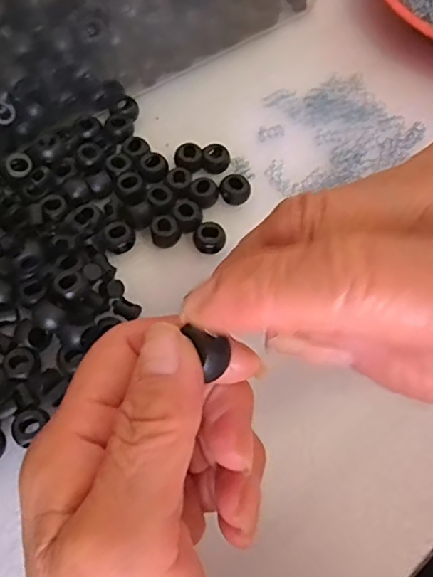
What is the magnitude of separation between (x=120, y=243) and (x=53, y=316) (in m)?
0.06

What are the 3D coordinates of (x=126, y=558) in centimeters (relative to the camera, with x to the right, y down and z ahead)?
(-2.0, 6.0, 12.5)

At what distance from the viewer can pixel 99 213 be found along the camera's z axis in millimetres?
331

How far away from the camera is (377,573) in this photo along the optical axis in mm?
268

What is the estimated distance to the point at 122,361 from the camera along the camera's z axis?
17.0cm

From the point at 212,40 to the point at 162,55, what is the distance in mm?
40

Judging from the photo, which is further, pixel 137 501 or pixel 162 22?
pixel 162 22

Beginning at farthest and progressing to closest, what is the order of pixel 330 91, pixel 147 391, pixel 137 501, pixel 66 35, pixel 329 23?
pixel 329 23 → pixel 330 91 → pixel 66 35 → pixel 147 391 → pixel 137 501

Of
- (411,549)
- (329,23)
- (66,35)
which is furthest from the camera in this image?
(329,23)

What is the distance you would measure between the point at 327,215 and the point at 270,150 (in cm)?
25.0

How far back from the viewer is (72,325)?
0.924 feet

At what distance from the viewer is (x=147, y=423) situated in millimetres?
144

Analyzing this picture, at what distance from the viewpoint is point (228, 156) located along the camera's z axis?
1.178ft

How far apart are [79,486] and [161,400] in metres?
0.03

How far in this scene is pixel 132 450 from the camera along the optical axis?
5.49 inches

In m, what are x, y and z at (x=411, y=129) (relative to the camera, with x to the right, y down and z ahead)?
(0.135, -0.111, 0.382)

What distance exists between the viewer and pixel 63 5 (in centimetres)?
32.9

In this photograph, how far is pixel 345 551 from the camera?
0.911 feet

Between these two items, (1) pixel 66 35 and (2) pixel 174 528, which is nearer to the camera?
(2) pixel 174 528

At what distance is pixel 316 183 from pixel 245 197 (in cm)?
5.0

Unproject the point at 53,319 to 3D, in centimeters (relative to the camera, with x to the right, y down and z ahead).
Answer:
(-8.3, 1.6, 28.4)

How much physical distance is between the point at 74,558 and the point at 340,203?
0.333 ft

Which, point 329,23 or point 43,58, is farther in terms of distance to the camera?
point 329,23
